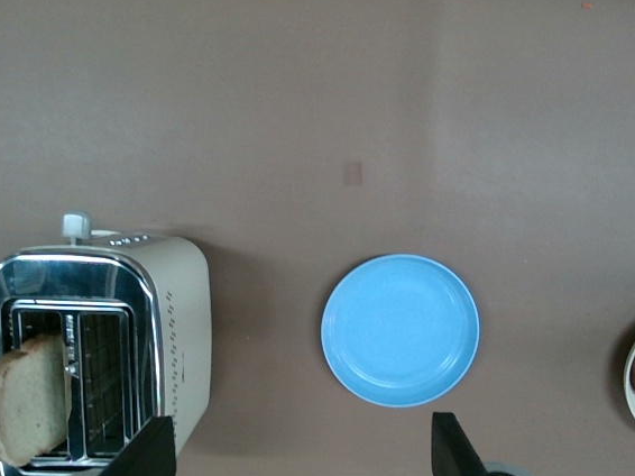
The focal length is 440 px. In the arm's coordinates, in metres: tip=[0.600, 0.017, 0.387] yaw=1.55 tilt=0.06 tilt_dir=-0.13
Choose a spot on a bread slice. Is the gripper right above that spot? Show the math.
Bread slice: pixel (21, 411)
Spot straight below the gripper: (327, 261)
Gap right in the image ≈ -0.257 m
Gap up in the image ≈ -0.090 m
Image right, in the arm's axes = (cos(yaw), sin(yaw)) = (cos(1.55), sin(1.55)) = (0.021, 1.000)
Image up, in the arm's axes = (-sin(yaw), cos(yaw)) = (-1.000, 0.021)
Move = gap right * image right + gap up * image up = -0.257 * (0.021, 1.000) + (-0.090) * (-1.000, 0.021) = (0.085, -0.259) m
Target = tip + move = (0.600, 0.017) + (0.085, -0.259) = (0.685, -0.242) m
Distance to move = sqrt(0.085^2 + (-0.259)^2) = 0.273 m
Lined up (within 0.02 m)? 0.273 >= 0.02, so no
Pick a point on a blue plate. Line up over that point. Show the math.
Blue plate: pixel (401, 321)
Spot straight below the gripper: (327, 261)
Gap right in the image ≈ 0.093 m
Gap up in the image ≈ -0.079 m
Image right, in the arm's axes = (cos(yaw), sin(yaw)) = (cos(1.55), sin(1.55)) = (0.021, 1.000)
Image up, in the arm's axes = (-sin(yaw), cos(yaw)) = (-1.000, 0.021)
Move = gap right * image right + gap up * image up = 0.093 * (0.021, 1.000) + (-0.079) * (-1.000, 0.021) = (0.081, 0.091) m
Target = tip + move = (0.600, 0.017) + (0.081, 0.091) = (0.681, 0.108) m
Distance to move = sqrt(0.081^2 + 0.091^2) = 0.122 m
Already lined up (within 0.02 m)? 0.122 >= 0.02, so no
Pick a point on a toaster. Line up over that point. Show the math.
Toaster: pixel (123, 296)
Spot straight below the gripper: (327, 261)
Gap right in the image ≈ -0.172 m
Gap up in the image ≈ 0.001 m
Image right, in the arm's axes = (cos(yaw), sin(yaw)) = (cos(1.55), sin(1.55)) = (0.021, 1.000)
Image up, in the arm's axes = (-sin(yaw), cos(yaw)) = (-1.000, 0.021)
Move = gap right * image right + gap up * image up = -0.172 * (0.021, 1.000) + 0.001 * (-1.000, 0.021) = (-0.005, -0.172) m
Target = tip + move = (0.600, 0.017) + (-0.005, -0.172) = (0.595, -0.155) m
Distance to move = sqrt((-0.005)^2 + (-0.172)^2) = 0.172 m
Already lined up (within 0.02 m)? 0.172 >= 0.02, so no
